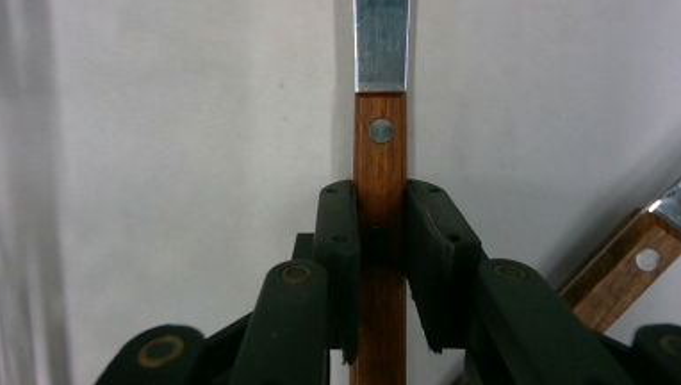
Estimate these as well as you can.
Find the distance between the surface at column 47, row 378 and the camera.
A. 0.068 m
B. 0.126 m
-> B.
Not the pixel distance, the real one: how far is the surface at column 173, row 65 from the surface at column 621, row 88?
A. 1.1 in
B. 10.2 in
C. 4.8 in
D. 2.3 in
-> C.
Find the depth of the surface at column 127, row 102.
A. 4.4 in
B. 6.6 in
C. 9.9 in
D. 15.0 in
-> A.
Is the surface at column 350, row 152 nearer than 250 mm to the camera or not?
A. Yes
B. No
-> A.
